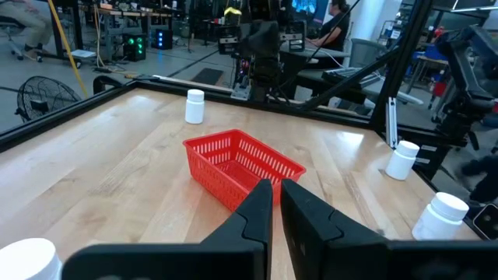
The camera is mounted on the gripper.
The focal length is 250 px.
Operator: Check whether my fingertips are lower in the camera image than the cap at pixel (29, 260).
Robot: no
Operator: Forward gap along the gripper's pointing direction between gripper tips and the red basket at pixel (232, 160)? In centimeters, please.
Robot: 31.3
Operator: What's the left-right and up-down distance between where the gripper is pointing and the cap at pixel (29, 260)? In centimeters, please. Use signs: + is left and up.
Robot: (15.2, -7.1)
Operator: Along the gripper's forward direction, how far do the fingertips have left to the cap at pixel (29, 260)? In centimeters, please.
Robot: 2.8
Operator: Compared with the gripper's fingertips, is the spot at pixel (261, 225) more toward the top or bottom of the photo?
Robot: bottom
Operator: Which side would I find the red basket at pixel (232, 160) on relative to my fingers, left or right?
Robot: left
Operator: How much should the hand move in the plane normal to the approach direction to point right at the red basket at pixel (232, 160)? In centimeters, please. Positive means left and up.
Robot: (4.5, -12.7)
